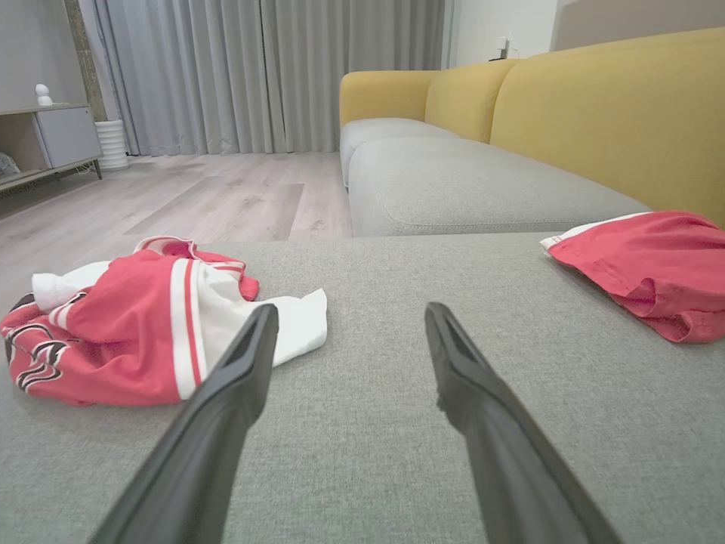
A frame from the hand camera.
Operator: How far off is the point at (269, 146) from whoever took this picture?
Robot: 3.67 m
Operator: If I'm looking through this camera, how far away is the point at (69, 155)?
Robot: 2.25 m
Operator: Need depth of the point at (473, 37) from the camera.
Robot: 2.68 m
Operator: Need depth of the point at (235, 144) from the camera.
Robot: 3.63 m
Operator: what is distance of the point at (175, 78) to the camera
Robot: 3.35 m
